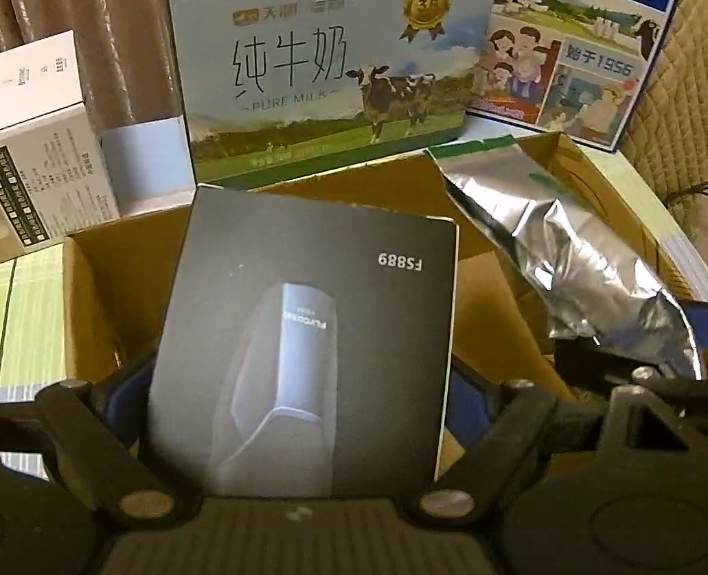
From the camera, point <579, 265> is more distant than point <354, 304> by 0.036m.
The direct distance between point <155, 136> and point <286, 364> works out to 0.425m.
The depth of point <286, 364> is 0.125m.
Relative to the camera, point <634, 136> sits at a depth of 0.638m.
